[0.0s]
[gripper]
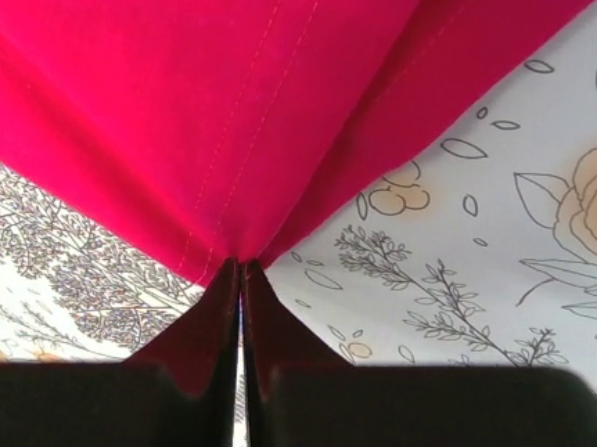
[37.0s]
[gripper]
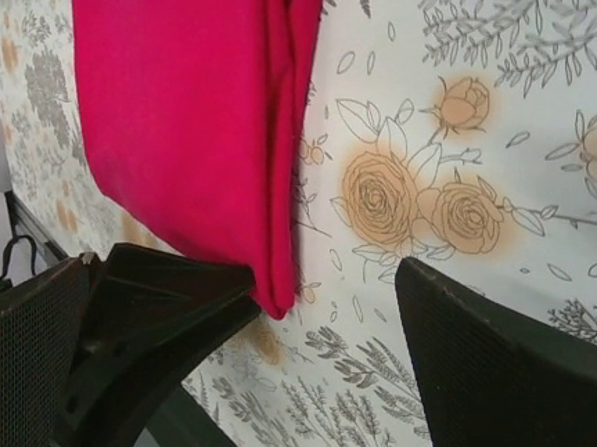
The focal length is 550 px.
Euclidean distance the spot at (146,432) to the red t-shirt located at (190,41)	460 mm.
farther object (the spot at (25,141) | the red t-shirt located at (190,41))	The spot at (25,141).
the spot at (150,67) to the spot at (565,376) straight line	278 mm.
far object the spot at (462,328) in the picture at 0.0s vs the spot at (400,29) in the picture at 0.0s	The spot at (462,328) in the picture at 0.0s.
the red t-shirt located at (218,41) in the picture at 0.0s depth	110 mm.
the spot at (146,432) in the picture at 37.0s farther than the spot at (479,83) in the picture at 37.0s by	399 mm.
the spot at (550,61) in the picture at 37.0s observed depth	162 mm.
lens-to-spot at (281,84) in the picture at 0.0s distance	113 mm.
